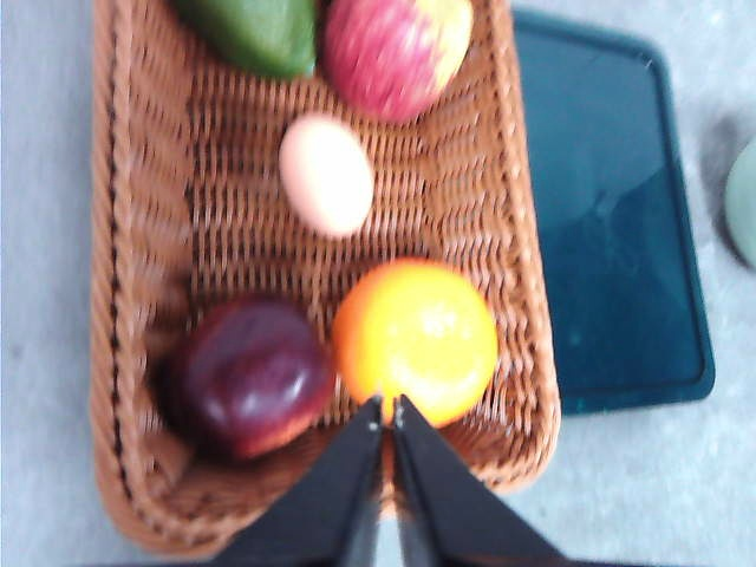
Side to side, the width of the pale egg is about 4.3 cm.
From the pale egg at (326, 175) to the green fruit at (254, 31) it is 7.2 cm.
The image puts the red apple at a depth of 24.8 cm.
